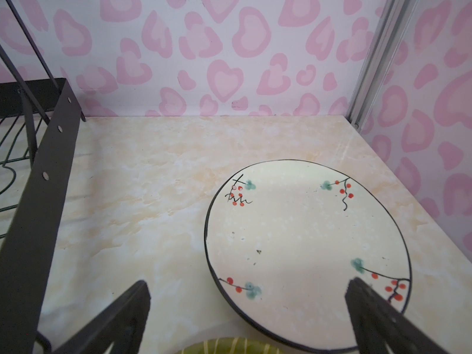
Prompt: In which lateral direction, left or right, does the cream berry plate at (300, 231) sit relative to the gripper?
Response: right

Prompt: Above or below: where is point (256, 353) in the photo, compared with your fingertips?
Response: below

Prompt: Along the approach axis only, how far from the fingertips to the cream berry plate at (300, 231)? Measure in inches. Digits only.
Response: 4

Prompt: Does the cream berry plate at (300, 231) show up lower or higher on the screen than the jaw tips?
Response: higher

